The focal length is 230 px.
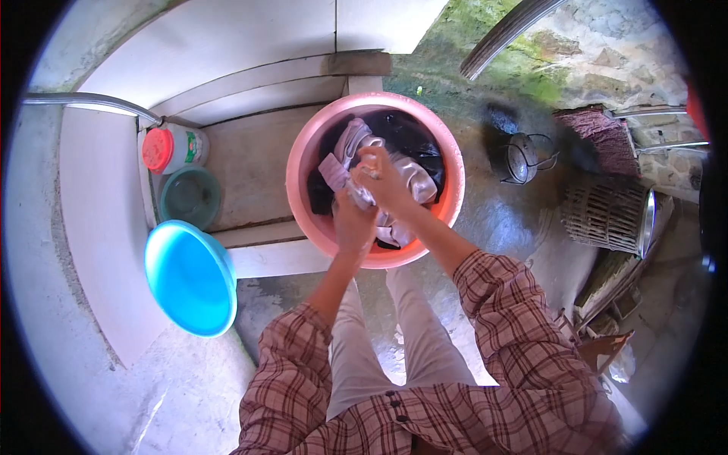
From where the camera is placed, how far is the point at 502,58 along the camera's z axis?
549mm

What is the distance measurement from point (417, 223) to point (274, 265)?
1.612 feet

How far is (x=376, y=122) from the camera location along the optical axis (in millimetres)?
499

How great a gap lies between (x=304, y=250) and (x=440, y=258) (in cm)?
41.8

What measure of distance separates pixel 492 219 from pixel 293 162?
1026mm

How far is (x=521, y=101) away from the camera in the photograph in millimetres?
846

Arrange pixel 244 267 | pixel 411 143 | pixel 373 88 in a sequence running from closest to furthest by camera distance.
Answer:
pixel 411 143 < pixel 373 88 < pixel 244 267

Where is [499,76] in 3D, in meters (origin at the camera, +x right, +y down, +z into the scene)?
(0.546, -0.547, 0.691)

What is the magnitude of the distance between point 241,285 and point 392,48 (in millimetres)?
1203

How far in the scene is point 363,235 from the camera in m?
0.38

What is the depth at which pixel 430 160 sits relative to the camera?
1.650ft

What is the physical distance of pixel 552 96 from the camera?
0.71 meters

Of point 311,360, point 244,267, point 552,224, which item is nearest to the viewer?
point 311,360

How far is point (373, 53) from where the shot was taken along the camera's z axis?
554 mm

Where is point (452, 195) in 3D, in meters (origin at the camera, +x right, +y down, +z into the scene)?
(0.207, -0.043, 0.509)

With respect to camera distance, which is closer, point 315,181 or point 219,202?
point 315,181

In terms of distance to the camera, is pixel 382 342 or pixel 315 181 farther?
pixel 382 342

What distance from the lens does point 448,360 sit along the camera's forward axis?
0.47 metres

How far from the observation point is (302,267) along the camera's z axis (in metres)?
0.68

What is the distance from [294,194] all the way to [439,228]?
31.3 cm

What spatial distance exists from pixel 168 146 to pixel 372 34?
66.9cm

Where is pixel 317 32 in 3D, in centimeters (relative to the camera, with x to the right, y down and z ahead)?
(-11.0, -43.9, 43.4)

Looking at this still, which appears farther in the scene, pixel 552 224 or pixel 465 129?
pixel 552 224
